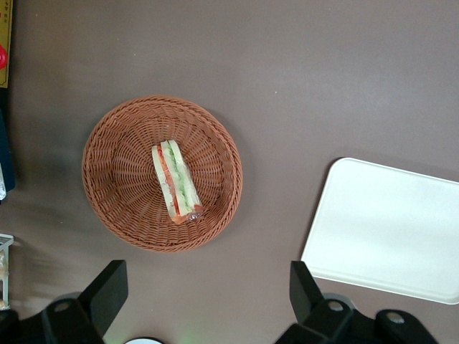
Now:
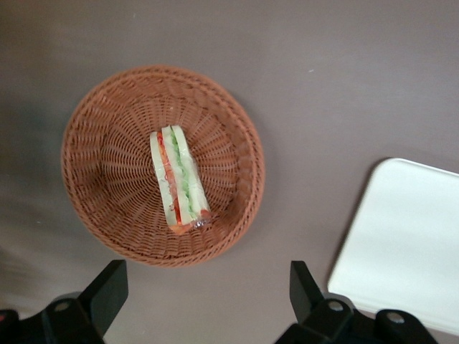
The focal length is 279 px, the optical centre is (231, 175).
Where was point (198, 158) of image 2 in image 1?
[190, 165]
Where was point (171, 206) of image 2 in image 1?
[172, 203]
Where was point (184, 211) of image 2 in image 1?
[182, 206]
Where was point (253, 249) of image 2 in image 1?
[239, 235]
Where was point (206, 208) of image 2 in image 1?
[198, 203]
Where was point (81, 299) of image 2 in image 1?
on the gripper
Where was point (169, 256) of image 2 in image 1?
[171, 244]
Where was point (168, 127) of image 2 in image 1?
[166, 142]
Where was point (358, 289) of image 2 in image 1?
[325, 264]
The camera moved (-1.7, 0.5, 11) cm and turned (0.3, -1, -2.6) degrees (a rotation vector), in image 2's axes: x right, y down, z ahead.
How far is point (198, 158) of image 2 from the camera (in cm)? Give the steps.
In image 1: (190, 165)
Lens distortion: small
With the camera's turn undone = (190, 165) rotated by (-0.3, 1, 2.6) degrees = (195, 165)
Parallax in y = 165 - 158 = 7 px, too small to triangulate
Depth ~ 42.7 cm
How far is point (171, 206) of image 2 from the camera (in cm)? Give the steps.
In image 1: (172, 203)
Lens distortion: small
With the camera's turn undone = (172, 203) rotated by (-0.3, 1, 2.6) degrees = (176, 202)
Parallax in x = 176 - 171 = 5 px, too small to triangulate
Depth ~ 34.1 cm
